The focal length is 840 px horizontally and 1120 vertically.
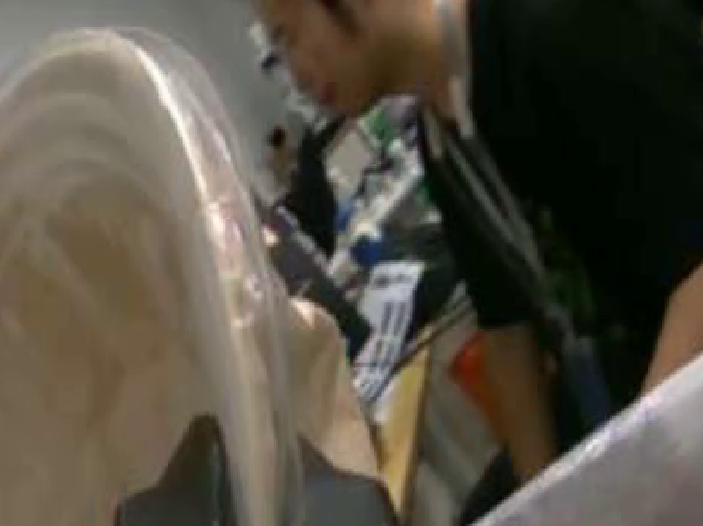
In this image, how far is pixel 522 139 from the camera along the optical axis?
1115 mm

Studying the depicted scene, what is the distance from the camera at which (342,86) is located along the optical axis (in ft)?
3.986

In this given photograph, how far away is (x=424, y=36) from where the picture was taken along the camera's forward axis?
47.05 inches

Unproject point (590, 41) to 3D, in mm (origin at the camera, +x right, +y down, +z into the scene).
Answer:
(257, -180, 1049)

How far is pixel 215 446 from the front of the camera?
12.2 cm

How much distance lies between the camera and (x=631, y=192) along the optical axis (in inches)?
41.00

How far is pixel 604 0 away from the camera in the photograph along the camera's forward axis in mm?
1059

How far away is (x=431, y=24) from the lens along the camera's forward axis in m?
1.193

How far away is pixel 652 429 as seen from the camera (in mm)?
288

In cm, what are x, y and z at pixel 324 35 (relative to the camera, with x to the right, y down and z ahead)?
(-4.2, -22.8, 119.0)

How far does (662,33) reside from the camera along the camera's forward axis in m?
1.058
